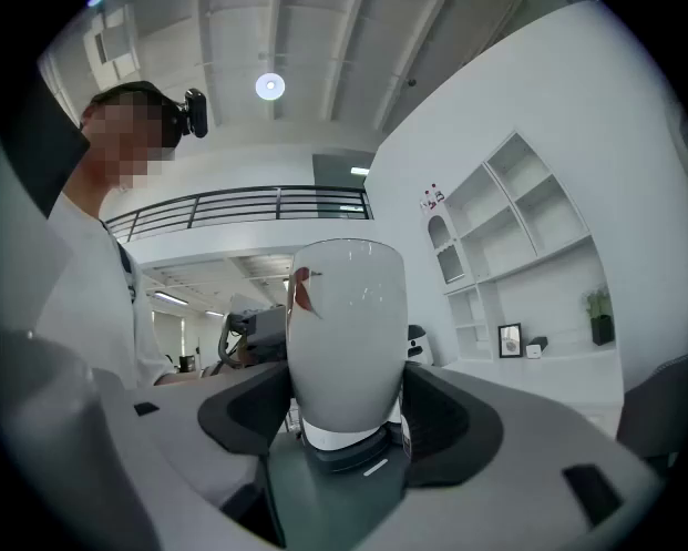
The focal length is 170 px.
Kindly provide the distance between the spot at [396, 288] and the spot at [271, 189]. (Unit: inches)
The distance is about 137 inches.
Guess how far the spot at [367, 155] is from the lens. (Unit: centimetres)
369 centimetres.
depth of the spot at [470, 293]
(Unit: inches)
About 45 inches from the camera.
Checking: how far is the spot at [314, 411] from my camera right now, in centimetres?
Around 8 centimetres.
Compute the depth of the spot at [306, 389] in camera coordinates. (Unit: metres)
0.08 metres.
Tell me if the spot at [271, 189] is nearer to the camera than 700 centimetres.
Yes.
